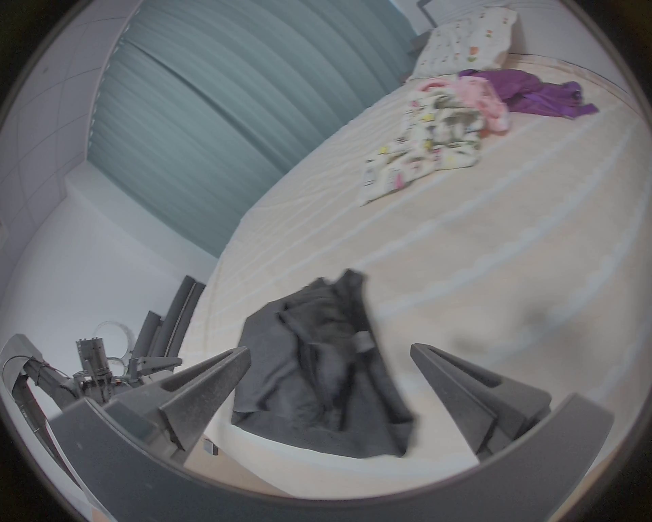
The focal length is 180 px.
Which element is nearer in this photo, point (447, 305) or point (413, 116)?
point (447, 305)

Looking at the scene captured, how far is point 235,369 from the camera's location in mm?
73

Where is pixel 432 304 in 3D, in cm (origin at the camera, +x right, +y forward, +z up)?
(10.5, 15.6, -4.2)

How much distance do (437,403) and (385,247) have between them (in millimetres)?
187

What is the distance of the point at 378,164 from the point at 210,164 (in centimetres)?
183.1

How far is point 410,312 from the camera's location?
167mm

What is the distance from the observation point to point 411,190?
0.845ft

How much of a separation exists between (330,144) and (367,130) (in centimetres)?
30.2

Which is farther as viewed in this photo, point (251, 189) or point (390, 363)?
point (251, 189)

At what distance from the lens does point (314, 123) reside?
1.200 m

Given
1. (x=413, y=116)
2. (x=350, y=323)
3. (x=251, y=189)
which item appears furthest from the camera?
(x=251, y=189)

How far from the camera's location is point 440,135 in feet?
0.699

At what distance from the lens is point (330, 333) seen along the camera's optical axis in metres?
0.193

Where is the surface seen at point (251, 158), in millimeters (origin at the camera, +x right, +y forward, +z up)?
(-675, 1402, 941)

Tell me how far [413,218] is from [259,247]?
0.528m

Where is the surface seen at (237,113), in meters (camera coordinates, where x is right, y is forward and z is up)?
(-0.731, 1.091, 1.223)

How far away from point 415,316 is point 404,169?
231 millimetres

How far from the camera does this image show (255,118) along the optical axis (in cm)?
114.3

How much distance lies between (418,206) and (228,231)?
2.285 m

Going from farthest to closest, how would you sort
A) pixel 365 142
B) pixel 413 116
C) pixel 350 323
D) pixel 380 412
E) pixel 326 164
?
pixel 326 164 → pixel 365 142 → pixel 413 116 → pixel 350 323 → pixel 380 412

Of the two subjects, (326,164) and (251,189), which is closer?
(326,164)

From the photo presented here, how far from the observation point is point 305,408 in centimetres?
16.5

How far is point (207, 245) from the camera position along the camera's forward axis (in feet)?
7.165
